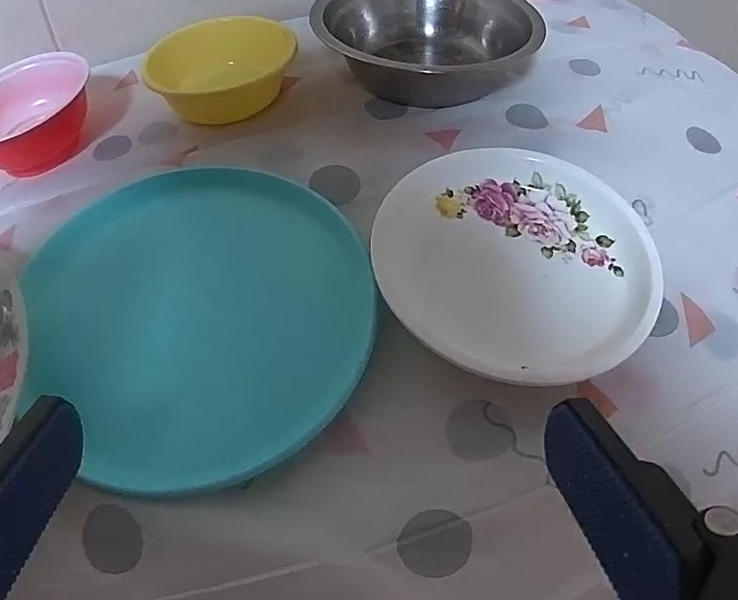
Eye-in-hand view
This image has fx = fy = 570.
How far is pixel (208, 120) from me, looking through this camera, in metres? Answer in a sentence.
The range from the camera to pixel (208, 120) is 0.368 metres.

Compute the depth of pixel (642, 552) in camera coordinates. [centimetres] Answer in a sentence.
The distance from the camera to pixel (642, 552) is 7.2 centimetres.

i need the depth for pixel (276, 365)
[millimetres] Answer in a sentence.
Pixel (276, 365) appears at a camera distance of 262 millimetres.

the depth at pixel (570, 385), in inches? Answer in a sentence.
The camera is separated from pixel (570, 385) by 10.0 inches.

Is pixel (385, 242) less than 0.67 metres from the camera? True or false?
True.

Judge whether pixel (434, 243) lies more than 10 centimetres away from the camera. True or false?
True.

